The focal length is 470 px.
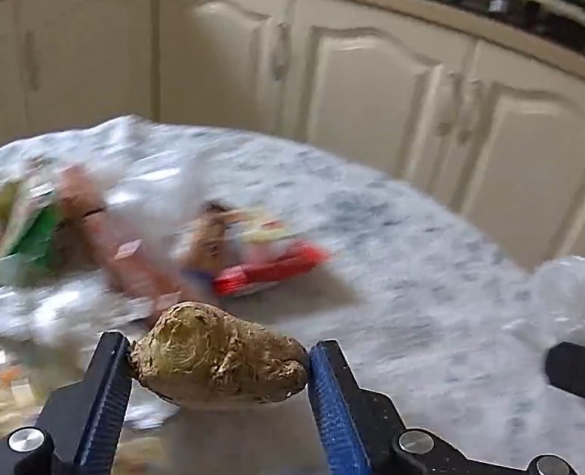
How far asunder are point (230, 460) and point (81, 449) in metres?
0.146

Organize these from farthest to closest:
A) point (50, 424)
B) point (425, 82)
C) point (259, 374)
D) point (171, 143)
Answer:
point (425, 82) > point (171, 143) > point (259, 374) > point (50, 424)

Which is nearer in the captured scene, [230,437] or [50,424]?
[50,424]

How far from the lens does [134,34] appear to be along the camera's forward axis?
1.104 m

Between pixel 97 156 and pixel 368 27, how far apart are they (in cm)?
73.4

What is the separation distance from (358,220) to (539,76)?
0.690 metres

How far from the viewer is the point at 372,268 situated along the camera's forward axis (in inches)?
12.94

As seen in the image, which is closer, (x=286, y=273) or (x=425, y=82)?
(x=286, y=273)

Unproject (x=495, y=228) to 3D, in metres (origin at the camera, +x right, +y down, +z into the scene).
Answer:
(0.460, -0.019, 1.034)

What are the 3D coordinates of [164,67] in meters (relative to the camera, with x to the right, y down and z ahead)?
(-0.336, -0.464, 1.233)

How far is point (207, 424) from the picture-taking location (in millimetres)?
218

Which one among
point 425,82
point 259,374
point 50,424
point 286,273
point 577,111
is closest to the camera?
point 50,424

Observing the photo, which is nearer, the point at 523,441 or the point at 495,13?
the point at 523,441

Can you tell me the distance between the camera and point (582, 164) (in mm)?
859

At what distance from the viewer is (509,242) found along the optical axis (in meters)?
1.030

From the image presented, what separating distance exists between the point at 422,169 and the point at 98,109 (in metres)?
0.786

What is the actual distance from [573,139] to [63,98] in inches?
43.44

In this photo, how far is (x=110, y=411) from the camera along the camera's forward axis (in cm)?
9.1

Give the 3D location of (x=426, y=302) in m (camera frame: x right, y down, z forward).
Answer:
(0.088, 0.042, 0.310)

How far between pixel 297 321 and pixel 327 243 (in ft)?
0.264

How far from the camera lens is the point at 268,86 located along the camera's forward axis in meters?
1.128

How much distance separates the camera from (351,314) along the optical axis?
11.49 inches

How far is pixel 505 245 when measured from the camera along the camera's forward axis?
103.9cm
